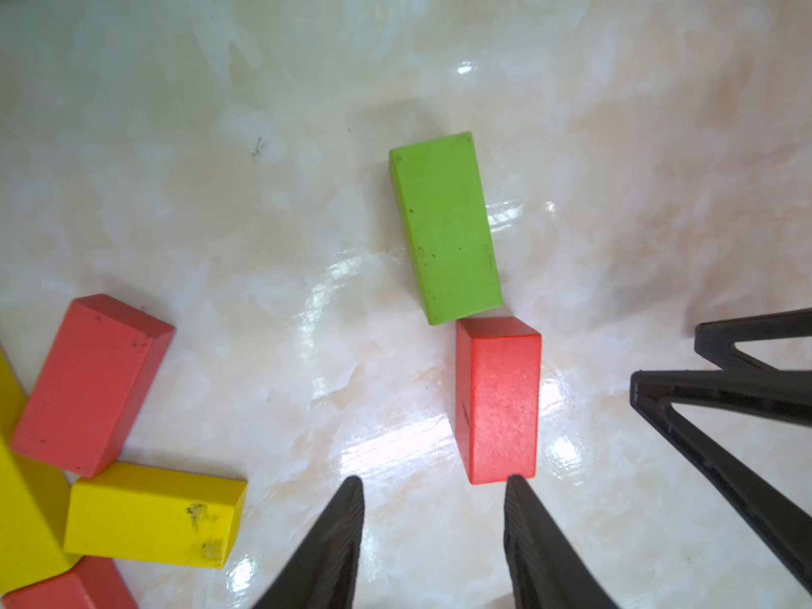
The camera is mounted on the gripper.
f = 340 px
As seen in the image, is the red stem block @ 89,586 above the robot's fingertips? no
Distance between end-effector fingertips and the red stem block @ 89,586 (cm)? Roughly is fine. 16 cm
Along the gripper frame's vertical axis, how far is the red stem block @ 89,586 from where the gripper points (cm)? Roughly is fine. down 8 cm
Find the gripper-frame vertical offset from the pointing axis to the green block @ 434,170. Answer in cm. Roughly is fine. up 7 cm
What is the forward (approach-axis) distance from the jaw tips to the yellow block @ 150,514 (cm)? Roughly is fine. 2 cm
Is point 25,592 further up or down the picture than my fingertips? down
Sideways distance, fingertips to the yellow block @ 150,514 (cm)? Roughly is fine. left 12 cm
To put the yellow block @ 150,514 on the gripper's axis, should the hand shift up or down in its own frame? down
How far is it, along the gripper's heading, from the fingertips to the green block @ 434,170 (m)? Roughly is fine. 0.06 m
